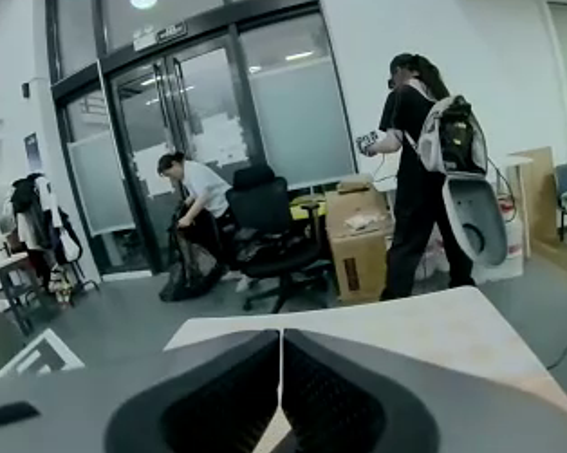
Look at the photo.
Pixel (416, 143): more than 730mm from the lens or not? yes
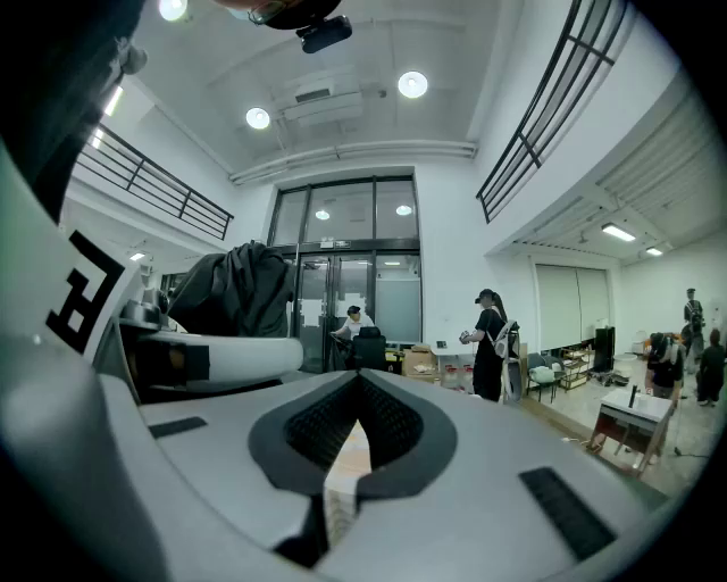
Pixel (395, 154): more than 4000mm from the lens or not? no
